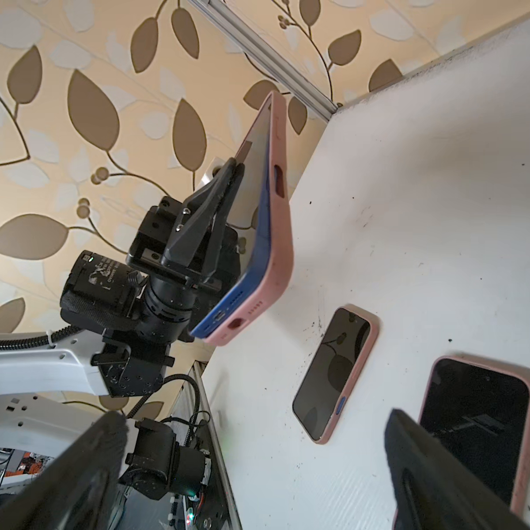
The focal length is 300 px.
Along the gripper's forward direction, how far do the fingertips have left to the pink phone case at (262, 299)?
(A) 3.4 centimeters (B) 7.4 centimeters

(A) 3.4 centimeters

From the jaws, how far left or right is the pink phone case at (262, 299)?

Right by 0.5 centimeters

